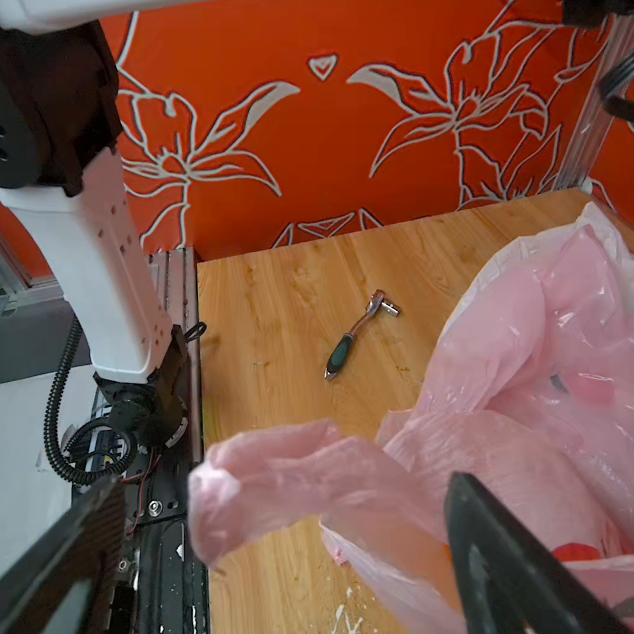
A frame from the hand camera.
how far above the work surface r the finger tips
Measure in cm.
Roughly 35.2 centimeters
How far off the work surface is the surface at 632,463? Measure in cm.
Roughly 2.2 centimeters
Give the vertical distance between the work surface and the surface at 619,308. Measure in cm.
Roughly 7.8 centimeters
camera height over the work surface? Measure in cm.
Roughly 45.4 centimeters
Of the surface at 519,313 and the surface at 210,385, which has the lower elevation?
The surface at 210,385
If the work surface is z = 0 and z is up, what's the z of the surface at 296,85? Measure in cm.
Roughly 23.3 centimeters
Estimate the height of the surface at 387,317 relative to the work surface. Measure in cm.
Roughly 0.0 centimeters
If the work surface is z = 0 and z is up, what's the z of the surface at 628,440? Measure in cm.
Roughly 2.3 centimeters
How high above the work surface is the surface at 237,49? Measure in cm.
Roughly 29.0 centimeters
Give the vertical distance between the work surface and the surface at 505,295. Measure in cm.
Roughly 9.1 centimeters
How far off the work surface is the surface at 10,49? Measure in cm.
Roughly 40.6 centimeters
